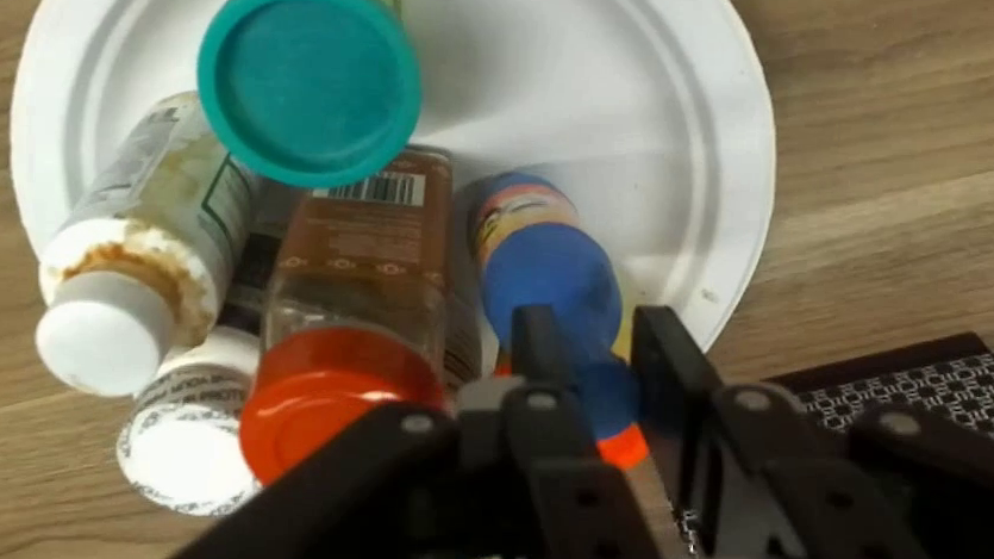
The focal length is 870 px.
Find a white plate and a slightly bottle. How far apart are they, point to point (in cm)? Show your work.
White plate: at (596, 88), depth ≈ 25.3 cm
Slightly bottle: at (136, 261), depth ≈ 19.6 cm
Gap in the image plane ≈ 12.4 cm
Depth gap = 25.3 − 19.6 = 5.7 cm
Straight-line distance = √(gap in the image plane² + depth gap²) = √(12.4² + 5.7²) = 13.6 cm
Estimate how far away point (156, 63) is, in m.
0.251
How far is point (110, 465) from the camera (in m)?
0.348
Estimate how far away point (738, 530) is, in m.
0.114
